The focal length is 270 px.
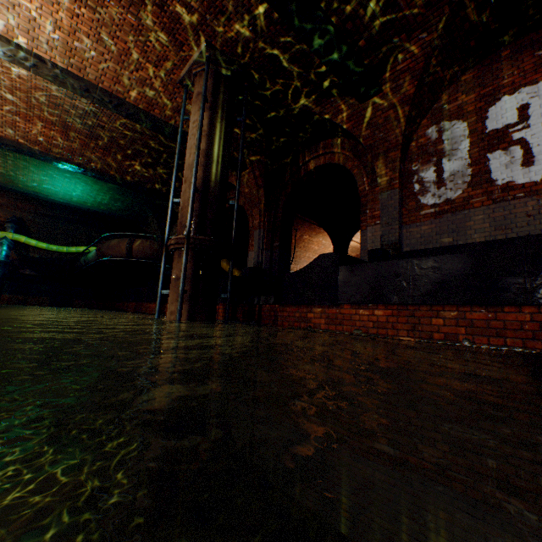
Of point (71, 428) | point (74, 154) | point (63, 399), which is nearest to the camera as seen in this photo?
point (71, 428)

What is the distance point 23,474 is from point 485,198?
12.6 metres

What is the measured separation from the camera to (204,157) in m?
5.92

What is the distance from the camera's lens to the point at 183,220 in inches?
227

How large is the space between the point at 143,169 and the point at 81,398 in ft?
33.5

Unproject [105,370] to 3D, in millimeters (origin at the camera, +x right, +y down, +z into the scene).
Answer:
(-9116, 5479, 14922)

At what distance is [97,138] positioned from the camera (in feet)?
31.0

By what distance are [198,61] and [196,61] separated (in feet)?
0.19

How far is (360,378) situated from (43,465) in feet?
28.8

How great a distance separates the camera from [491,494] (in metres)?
3.08

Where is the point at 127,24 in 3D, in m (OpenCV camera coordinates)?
(-2.96, -5.08, 5.58)

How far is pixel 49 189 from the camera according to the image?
530 inches

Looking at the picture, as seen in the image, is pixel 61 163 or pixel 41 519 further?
pixel 61 163

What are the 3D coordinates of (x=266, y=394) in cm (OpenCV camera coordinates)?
(-11, 282, 620)

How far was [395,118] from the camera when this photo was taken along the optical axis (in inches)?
254

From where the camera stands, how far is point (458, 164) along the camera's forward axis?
5875mm

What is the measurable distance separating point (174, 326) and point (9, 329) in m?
15.2

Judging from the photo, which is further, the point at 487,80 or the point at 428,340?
the point at 487,80

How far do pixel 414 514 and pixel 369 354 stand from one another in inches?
81.1

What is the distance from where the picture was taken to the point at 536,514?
281cm

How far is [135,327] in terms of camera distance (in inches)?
508

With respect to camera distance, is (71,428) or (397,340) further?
(71,428)

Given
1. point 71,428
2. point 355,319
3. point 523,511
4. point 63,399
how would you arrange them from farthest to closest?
point 63,399 > point 71,428 > point 355,319 > point 523,511
